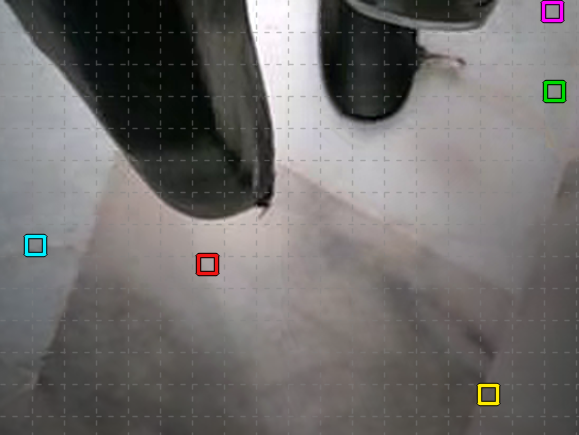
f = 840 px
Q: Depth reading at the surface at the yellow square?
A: 60.9 centimeters
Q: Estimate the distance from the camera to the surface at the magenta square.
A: 61.1 centimeters
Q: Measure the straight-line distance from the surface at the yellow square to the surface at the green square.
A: 23.2 centimeters
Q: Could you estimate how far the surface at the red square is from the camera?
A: 62.6 centimeters
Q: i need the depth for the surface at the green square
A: 61.0 centimeters
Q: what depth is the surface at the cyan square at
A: 63.5 centimeters
